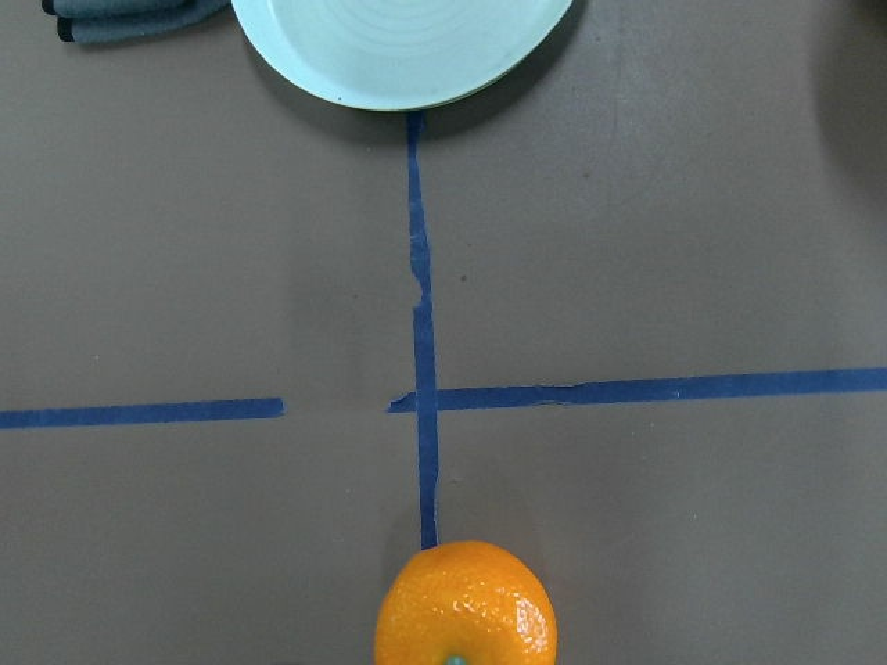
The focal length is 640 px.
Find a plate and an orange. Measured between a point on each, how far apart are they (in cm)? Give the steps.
Plate: pixel (362, 54), depth: about 32.5 cm
Orange: pixel (466, 603), depth: about 24.2 cm
Difference in the image plane: about 24.8 cm
Depth difference = 32.5 - 24.2 = 8.3 cm
Total distance = sqrt(difference in the image plane^2 + depth difference^2) = sqrt(24.8^2 + 8.3^2) = 26.2 cm
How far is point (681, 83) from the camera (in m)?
0.299
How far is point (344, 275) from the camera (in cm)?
32.0
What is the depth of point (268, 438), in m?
0.320
